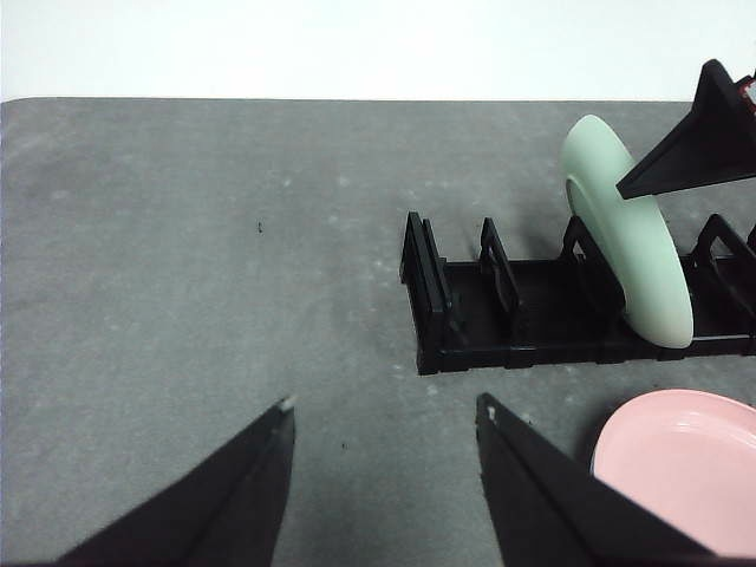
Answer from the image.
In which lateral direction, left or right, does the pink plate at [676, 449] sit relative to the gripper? right
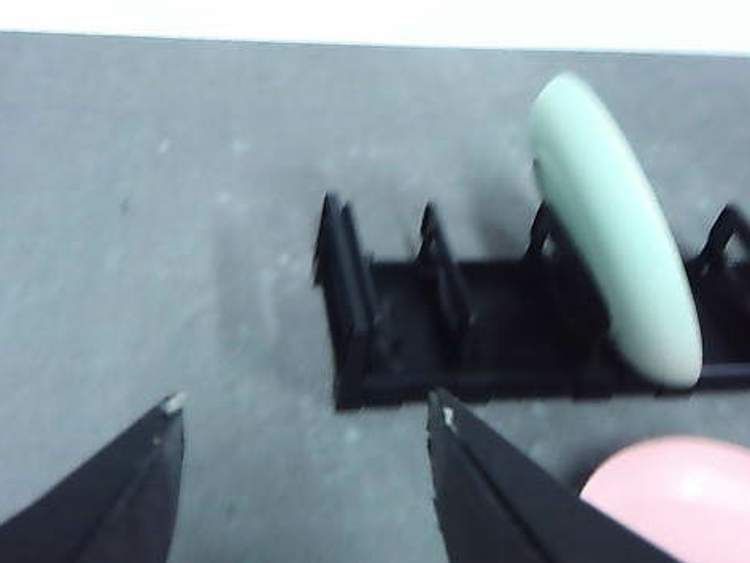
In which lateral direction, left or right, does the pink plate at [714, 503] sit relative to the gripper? right
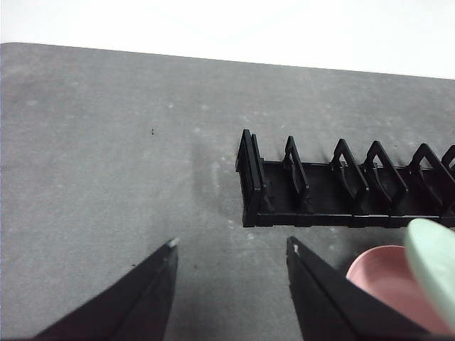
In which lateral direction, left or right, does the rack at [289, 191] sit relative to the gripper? right
